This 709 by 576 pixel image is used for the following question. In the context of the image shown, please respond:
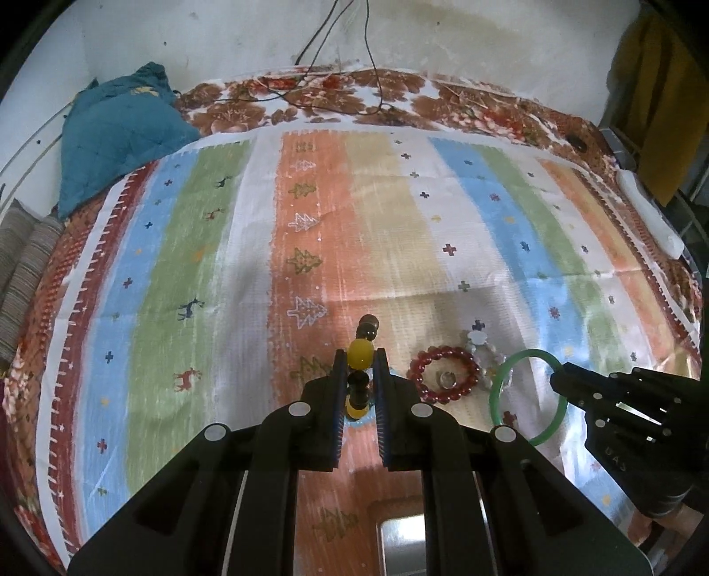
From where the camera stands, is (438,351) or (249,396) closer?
(249,396)

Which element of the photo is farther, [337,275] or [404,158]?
[404,158]

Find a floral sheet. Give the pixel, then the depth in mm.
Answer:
(355, 95), 592 mm

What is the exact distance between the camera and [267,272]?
307 mm

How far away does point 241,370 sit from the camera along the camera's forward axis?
0.244m

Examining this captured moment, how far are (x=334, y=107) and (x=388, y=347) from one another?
0.594 m

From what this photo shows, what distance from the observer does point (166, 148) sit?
1.414 feet

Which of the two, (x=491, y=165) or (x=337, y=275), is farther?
(x=491, y=165)

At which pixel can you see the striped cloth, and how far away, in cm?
[200, 288], 28.7 cm

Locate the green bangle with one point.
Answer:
(527, 399)

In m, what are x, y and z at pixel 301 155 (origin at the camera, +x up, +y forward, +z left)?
(0.245, 0.438, 0.104)

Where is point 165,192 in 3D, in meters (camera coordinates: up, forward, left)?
(0.184, 0.381, 0.356)

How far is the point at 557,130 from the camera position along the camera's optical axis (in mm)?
662

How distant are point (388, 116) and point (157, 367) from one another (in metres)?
0.680

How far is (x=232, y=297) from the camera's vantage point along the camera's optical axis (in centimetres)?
28.4

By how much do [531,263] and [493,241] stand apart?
0.070 metres

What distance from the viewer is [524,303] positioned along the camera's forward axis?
0.312m

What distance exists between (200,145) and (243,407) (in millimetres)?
543

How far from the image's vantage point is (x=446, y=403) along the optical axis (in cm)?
24.5

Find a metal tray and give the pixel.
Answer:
(401,545)

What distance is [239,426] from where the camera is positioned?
213 mm
